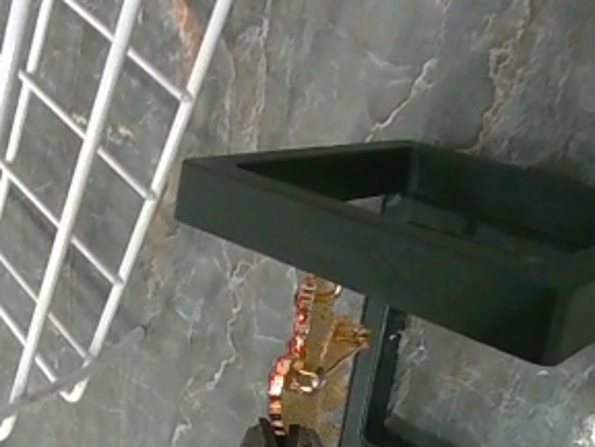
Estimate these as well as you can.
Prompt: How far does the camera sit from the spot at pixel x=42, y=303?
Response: 204mm

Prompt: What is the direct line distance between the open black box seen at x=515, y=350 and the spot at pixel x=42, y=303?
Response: 140mm

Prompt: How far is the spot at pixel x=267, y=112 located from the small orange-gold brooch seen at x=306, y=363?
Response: 90mm

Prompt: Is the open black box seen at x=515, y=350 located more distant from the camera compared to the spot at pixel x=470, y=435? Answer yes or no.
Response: no

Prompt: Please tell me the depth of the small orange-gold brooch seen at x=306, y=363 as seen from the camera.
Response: 146mm

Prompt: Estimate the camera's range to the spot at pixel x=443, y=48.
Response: 183mm

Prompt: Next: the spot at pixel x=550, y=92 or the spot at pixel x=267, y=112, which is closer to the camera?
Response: the spot at pixel x=550, y=92

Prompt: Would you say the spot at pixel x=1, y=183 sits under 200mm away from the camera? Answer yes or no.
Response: no

